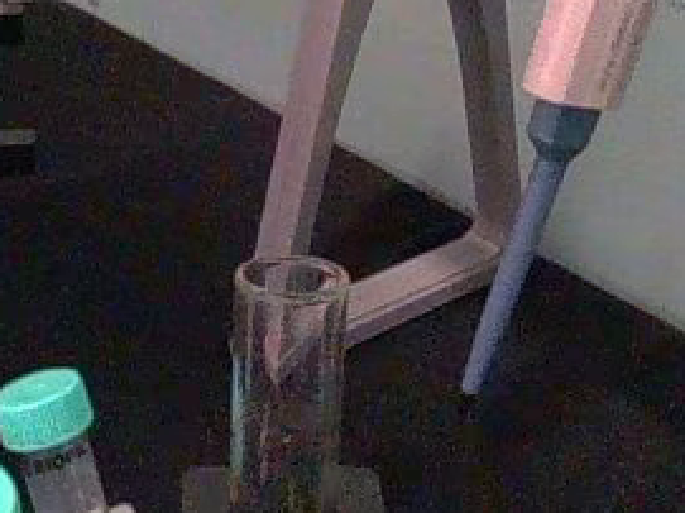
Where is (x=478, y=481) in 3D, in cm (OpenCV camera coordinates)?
(4.9, 8.2, 38.1)

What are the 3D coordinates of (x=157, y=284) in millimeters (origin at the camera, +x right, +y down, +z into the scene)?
(-91, 13, 487)

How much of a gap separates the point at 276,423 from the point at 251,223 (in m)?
0.406

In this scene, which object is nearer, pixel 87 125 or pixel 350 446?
pixel 350 446

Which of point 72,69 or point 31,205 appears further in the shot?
point 72,69

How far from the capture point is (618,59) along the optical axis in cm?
26.7

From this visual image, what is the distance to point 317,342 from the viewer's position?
137 millimetres

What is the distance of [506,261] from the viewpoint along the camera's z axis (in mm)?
302

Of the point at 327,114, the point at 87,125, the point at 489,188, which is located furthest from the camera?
the point at 87,125

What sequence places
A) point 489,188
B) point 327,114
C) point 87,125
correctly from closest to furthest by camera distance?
point 327,114 → point 489,188 → point 87,125

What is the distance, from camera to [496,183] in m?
0.476

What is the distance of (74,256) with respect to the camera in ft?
1.662

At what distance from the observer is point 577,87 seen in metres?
0.267

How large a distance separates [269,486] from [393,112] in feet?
1.491

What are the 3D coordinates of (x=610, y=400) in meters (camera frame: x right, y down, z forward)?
(0.108, 0.058, 0.424)

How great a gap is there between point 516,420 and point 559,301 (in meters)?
0.092

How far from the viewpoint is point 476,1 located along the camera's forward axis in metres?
0.414

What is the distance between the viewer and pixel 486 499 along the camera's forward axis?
1.227 ft

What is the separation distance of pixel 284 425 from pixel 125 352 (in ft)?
1.032

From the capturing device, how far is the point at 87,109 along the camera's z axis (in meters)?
0.668

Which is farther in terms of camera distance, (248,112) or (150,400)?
(248,112)

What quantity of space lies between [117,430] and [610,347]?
216 millimetres

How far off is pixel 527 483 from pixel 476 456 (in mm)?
22
